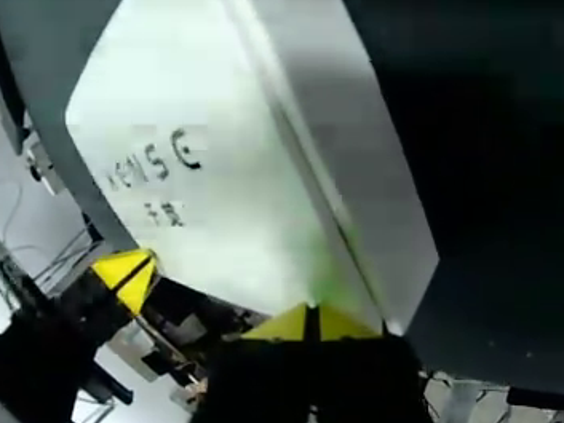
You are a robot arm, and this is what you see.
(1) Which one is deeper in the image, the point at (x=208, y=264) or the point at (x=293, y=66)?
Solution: point at (x=208, y=264)
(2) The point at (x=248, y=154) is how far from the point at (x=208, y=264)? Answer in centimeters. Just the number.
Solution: 7.8
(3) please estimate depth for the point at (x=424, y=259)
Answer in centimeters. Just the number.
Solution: 11.7
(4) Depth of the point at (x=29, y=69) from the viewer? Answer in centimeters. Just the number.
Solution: 38.0
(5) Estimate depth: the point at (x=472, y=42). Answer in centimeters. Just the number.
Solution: 7.3
